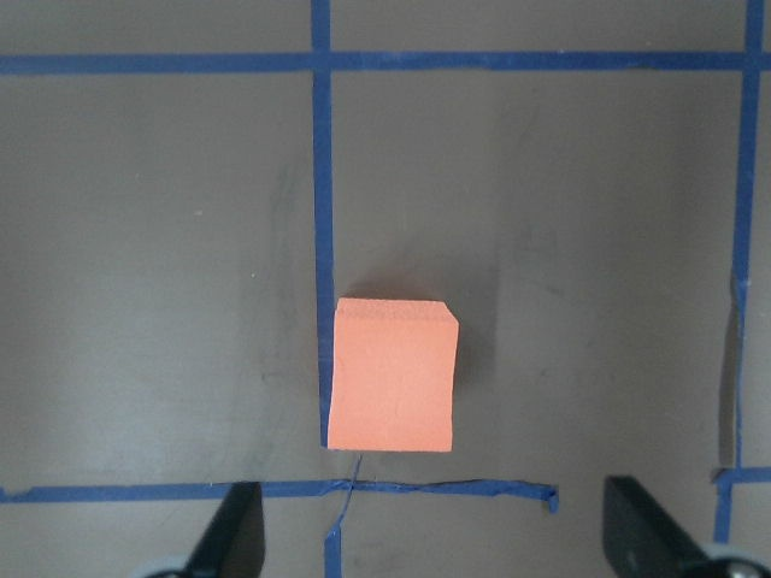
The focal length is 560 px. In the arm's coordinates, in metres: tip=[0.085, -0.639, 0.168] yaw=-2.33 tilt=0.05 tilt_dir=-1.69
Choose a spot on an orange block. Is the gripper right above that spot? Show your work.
Orange block: pixel (394, 346)
Spot straight below the gripper: (406, 399)
Gap right in the image ~ -0.006 m
Gap up in the image ~ 0.025 m
Image right, in the arm's axes = (cos(yaw), sin(yaw)) = (cos(-2.33), sin(-2.33)) = (-0.688, -0.725)
Image up, in the arm's axes = (-sin(yaw), cos(yaw)) = (0.725, -0.688)
Move = gap right * image right + gap up * image up = -0.006 * (-0.688, -0.725) + 0.025 * (0.725, -0.688) = (0.022, -0.013) m
New position = tip + move = (0.085, -0.639) + (0.022, -0.013) = (0.107, -0.652) m
Length of the move = sqrt(0.022**2 + (-0.013)**2) = 0.026 m
Lined up (within 0.02 m)? 0.026 >= 0.02, so no
